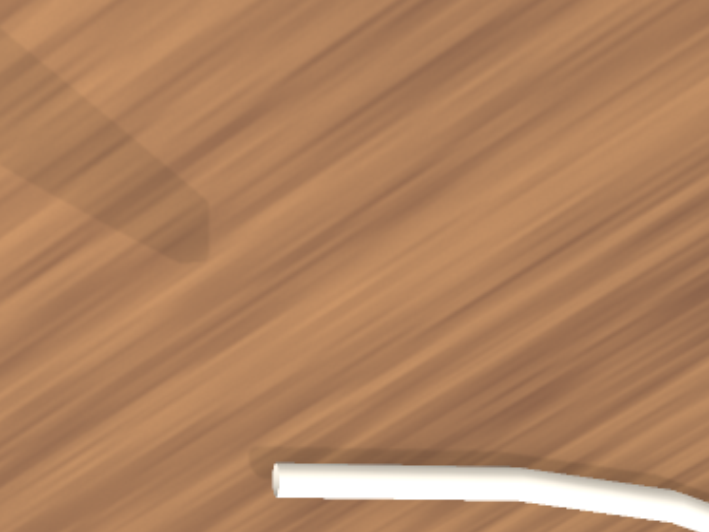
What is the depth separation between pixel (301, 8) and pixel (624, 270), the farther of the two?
Approximately 1.3 inches.

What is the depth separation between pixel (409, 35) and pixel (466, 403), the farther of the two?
Approximately 1.2 inches.

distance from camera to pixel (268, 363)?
The depth is 6.8 inches.

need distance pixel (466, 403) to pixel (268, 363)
Roughly 1.7 inches.

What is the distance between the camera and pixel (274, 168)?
Looks like 6.2 inches.

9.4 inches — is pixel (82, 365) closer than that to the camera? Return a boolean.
true

